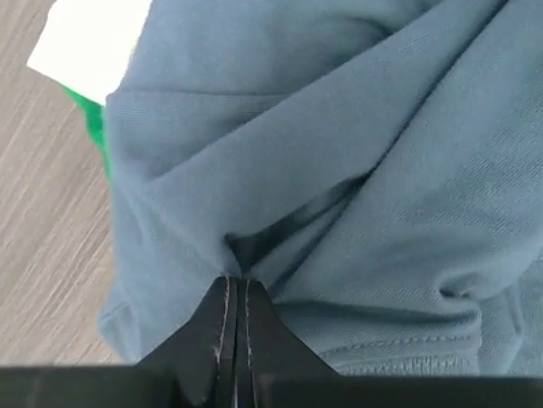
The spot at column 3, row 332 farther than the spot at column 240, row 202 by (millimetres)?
271

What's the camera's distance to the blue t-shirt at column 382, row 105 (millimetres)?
160

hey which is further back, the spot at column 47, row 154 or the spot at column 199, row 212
spot at column 47, row 154

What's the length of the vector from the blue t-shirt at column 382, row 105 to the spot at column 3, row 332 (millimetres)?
393

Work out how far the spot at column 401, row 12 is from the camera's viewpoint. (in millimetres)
167

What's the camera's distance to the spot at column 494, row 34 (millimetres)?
163

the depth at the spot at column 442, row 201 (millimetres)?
164

